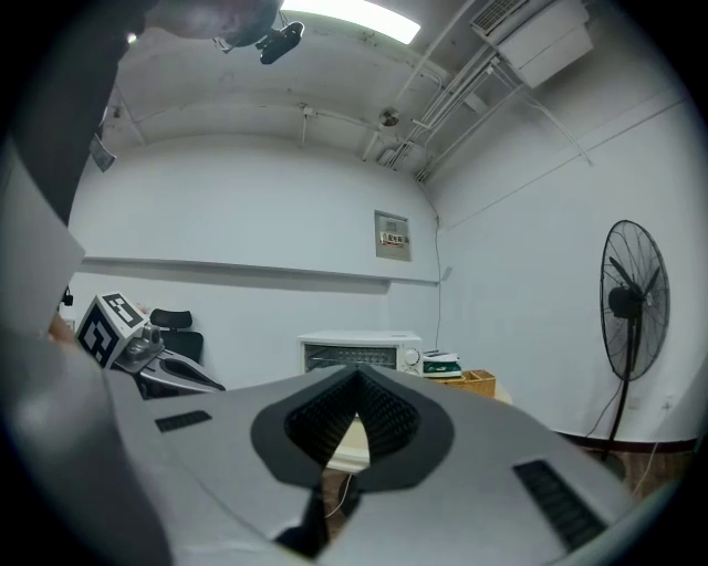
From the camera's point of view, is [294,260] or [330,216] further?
[330,216]

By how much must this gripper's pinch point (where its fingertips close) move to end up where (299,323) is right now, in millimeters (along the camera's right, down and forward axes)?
(-504, 304, 1322)

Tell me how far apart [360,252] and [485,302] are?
4.359ft

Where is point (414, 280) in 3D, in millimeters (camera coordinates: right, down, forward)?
(639, -36, 1789)

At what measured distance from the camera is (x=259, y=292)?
4.445ft

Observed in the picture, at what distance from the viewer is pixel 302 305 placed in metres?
1.466

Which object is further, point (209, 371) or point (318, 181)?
point (318, 181)

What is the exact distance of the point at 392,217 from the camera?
186.7cm

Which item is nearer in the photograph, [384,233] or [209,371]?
[209,371]

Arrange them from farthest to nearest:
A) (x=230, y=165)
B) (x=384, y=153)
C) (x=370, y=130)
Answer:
(x=384, y=153) → (x=370, y=130) → (x=230, y=165)

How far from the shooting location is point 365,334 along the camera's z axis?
2.102 feet

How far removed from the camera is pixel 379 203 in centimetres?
180.9

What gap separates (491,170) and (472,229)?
672 millimetres

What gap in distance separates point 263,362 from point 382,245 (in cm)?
160.1

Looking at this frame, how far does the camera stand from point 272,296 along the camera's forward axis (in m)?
1.389

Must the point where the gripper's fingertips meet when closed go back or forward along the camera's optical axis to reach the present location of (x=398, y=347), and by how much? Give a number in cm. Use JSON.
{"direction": "forward", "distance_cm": 38.4}

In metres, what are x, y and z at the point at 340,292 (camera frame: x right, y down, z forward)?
(-0.158, 0.087, 1.610)

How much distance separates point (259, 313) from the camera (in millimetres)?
1325

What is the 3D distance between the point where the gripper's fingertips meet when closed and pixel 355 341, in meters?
0.434

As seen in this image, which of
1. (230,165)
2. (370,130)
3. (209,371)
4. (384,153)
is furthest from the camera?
(384,153)

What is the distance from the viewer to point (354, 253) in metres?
1.579

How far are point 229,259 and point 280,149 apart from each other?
1373 millimetres

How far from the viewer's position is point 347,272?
59.82 inches

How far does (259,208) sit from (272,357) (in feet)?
4.420

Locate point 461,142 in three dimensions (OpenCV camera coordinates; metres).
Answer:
(1.321, -1.777, 1.508)

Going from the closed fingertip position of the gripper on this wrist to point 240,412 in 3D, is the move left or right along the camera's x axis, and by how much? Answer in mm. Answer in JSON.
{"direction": "left", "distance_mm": 36}

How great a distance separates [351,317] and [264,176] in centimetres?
168.0
